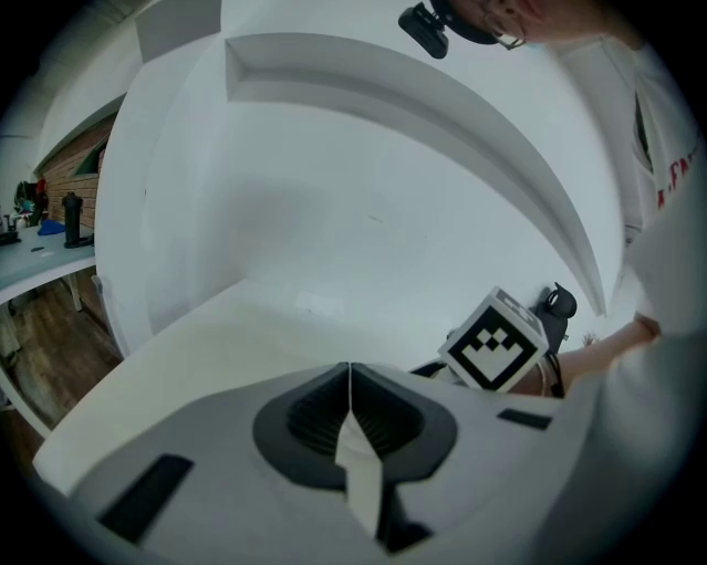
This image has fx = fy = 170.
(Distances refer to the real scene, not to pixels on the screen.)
Euclidean pixel x=395, y=386–pixel x=475, y=158: 0.737 meters
camera range to pixel x=435, y=272: 0.540 meters
pixel x=219, y=320 depth value: 0.273 meters
pixel x=311, y=216 z-depth: 0.450 meters
pixel x=395, y=386 depth (from camera): 0.074 meters
pixel x=381, y=344 depth (from camera): 0.393 meters
pixel x=387, y=291 depth value: 0.541 meters
